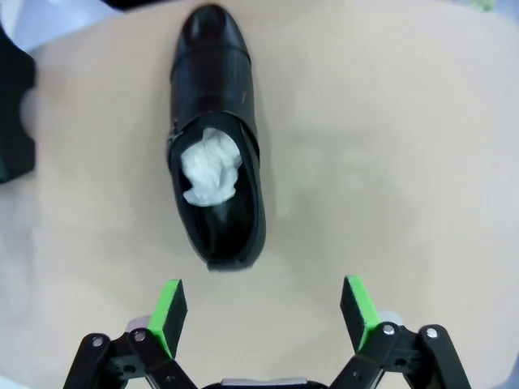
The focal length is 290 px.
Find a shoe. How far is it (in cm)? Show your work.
Pixel: (212, 73)
Opposite edges: (168, 142), (256, 134)
Span in the image = √((256 − 168)² + (142 − 134)²) = 88 px
Real span ≈ 7.0 cm
Depth = focal length × real span ÷ span in the image = 290 × 7.0 ÷ 88 = 23.1 cm
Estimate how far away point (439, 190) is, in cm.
29.4
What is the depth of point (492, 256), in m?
0.295
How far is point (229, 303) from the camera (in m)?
0.314
